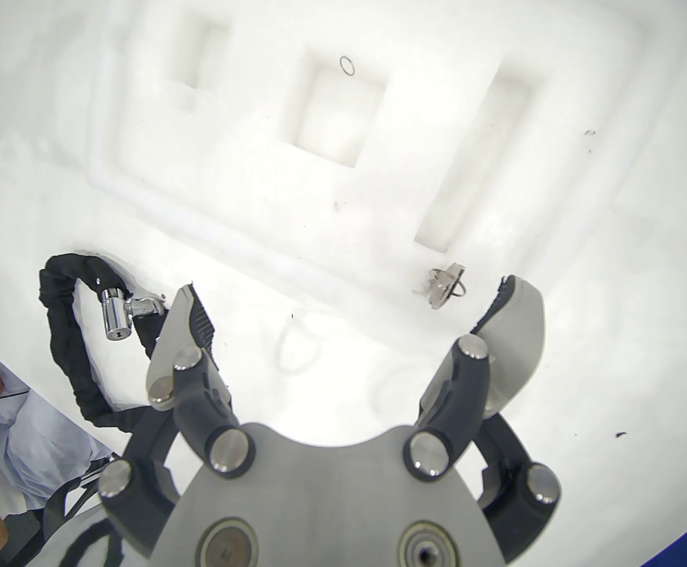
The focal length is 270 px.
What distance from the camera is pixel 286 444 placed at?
2.44 inches

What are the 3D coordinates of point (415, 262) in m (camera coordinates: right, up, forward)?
(0.040, 0.012, 0.150)

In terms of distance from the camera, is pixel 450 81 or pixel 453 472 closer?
pixel 453 472

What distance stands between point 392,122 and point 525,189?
0.075 meters

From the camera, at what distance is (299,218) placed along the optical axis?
15.4 centimetres

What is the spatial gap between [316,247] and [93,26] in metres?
0.252

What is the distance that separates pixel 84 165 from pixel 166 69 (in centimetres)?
14.1

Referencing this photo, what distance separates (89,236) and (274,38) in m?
0.250

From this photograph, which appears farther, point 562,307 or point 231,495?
point 562,307

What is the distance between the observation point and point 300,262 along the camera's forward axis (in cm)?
15.9

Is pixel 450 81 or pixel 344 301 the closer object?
pixel 450 81

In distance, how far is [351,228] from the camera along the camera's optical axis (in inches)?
5.92

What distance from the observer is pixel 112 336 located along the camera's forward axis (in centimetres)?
21.1

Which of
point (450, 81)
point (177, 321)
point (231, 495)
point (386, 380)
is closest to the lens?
point (231, 495)

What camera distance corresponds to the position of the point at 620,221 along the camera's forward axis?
0.478 ft

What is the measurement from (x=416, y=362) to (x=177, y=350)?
165 mm

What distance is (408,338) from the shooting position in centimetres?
20.1

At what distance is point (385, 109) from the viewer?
0.424 ft

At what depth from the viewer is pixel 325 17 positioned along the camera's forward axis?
11.9cm

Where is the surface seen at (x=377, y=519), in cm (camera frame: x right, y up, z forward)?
(0.6, -4.6, 5.1)

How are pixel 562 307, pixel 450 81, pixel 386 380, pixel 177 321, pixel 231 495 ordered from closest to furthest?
pixel 231 495 < pixel 177 321 < pixel 450 81 < pixel 562 307 < pixel 386 380

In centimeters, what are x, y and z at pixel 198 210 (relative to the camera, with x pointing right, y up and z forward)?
(-9.3, 4.6, 16.1)

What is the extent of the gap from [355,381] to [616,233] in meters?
0.206
